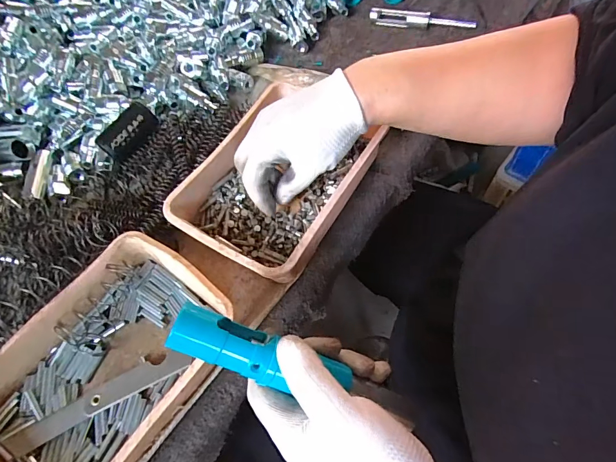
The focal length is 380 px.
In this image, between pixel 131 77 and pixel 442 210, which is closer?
pixel 131 77

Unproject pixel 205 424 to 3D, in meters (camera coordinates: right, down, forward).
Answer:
(-0.079, 0.148, 0.288)

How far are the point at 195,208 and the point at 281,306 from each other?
0.430 feet

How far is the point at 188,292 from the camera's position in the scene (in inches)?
12.89

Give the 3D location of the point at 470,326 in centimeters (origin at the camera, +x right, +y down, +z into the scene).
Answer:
(10.6, 6.2, 24.6)

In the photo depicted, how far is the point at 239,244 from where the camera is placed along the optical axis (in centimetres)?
34.6

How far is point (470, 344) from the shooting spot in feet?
0.79

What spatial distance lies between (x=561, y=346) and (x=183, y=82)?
42.5 centimetres

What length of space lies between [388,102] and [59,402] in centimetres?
34.7

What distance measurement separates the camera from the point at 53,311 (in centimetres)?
30.5

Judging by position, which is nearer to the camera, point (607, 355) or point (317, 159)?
point (607, 355)

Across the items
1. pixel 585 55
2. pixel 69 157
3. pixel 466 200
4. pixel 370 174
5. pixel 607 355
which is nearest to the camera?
pixel 607 355

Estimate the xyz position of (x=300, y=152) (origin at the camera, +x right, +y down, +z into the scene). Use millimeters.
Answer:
(-6, -63, 301)

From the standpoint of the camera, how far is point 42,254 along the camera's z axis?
34.1cm

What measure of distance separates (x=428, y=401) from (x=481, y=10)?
0.47 meters

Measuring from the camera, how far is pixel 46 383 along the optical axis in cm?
30.5

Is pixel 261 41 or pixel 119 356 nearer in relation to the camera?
pixel 119 356

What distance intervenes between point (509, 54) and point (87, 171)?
0.43m

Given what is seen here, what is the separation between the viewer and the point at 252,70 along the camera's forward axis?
478 millimetres

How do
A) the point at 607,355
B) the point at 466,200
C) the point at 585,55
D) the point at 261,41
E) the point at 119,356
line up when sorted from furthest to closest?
the point at 466,200, the point at 261,41, the point at 119,356, the point at 585,55, the point at 607,355

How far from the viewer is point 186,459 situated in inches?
11.17

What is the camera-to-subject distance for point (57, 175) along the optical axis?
41.1 centimetres

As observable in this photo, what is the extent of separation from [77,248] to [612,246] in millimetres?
388
